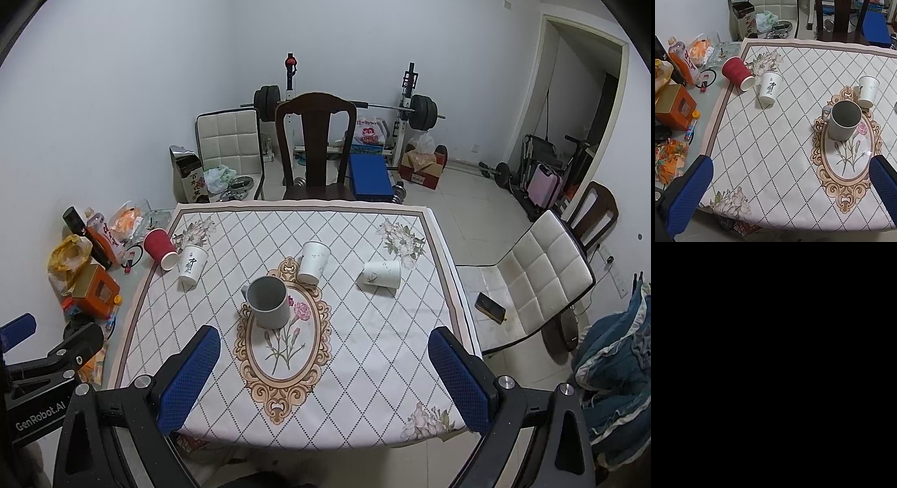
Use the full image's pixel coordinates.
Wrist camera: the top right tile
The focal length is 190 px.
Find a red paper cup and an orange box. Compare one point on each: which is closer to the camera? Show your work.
Red paper cup: pixel (737, 75), depth: about 61.5 cm
Orange box: pixel (674, 106), depth: about 50.7 cm
Compare the depths: 50.7 < 61.5
Closer: orange box
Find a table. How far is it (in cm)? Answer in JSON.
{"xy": [776, 138], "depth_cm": 54.9}
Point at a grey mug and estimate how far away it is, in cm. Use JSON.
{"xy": [843, 120], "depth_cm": 49.8}
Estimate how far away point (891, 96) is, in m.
0.61
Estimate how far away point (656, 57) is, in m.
0.52
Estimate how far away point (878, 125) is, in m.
0.55
